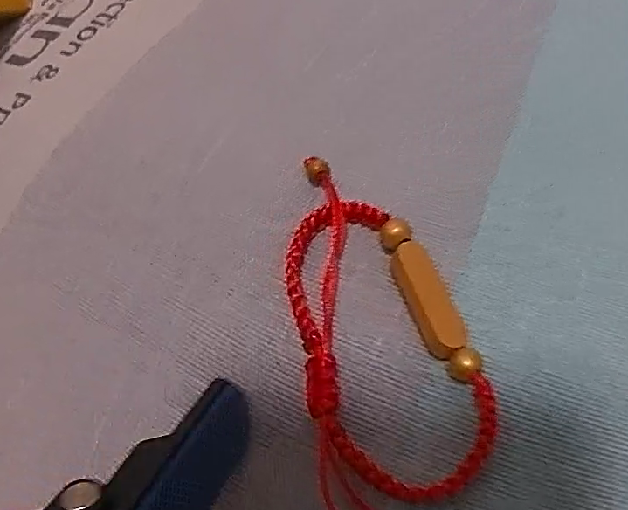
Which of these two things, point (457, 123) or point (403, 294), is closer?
point (403, 294)

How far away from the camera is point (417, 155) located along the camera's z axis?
152mm

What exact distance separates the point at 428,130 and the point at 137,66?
0.405 ft

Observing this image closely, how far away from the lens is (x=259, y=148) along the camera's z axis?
164 mm

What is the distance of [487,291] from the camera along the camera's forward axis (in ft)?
0.42

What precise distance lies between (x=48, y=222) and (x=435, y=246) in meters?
0.13

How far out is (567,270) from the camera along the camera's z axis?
12.5 centimetres

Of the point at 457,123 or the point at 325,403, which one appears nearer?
the point at 325,403

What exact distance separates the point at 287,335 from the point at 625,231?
0.09 meters

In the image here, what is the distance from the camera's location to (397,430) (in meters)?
0.11

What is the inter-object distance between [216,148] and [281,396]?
0.273ft

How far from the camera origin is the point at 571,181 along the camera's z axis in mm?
138

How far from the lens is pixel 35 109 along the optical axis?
0.20 m

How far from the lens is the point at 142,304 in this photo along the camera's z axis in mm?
144

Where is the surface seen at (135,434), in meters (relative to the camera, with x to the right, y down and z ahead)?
(-0.047, 0.044, 0.126)

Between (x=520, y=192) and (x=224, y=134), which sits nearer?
(x=520, y=192)

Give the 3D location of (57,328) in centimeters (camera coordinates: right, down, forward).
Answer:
(-7.8, 2.1, 14.6)
